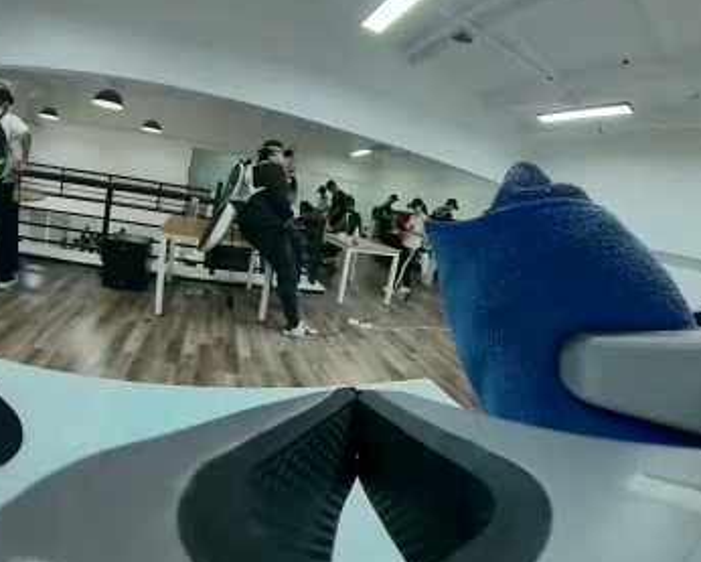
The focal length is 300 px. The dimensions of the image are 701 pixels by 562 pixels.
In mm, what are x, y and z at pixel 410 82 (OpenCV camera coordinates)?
(823, -2715, 3610)

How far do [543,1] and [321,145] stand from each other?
427.9 cm

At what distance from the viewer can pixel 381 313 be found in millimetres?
3606

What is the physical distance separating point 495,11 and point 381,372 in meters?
3.64

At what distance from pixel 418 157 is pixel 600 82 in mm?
2696

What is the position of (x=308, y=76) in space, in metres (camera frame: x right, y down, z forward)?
(-0.510, -2.420, 3.124)

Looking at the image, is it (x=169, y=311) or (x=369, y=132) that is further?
(x=369, y=132)

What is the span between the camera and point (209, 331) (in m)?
2.29

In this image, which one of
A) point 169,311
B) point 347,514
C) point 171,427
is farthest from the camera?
point 169,311

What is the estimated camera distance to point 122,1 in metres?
2.02

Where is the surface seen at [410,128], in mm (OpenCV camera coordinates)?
(822, -2073, 3803)

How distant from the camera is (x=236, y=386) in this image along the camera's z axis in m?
1.74

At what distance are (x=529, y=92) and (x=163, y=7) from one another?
4.83 meters

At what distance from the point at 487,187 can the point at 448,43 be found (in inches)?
106.54

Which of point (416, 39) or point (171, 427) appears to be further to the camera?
point (416, 39)

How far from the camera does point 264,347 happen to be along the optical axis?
226.8 cm

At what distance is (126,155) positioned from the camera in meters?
4.46

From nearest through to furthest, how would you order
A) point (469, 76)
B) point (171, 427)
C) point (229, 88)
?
point (171, 427) < point (229, 88) < point (469, 76)

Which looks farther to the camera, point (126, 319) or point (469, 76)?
point (469, 76)

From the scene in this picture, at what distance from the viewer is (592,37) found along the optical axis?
207.0cm

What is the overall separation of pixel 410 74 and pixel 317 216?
2373 millimetres

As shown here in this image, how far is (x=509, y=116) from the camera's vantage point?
14.060 ft

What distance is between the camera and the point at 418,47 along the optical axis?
3140 mm
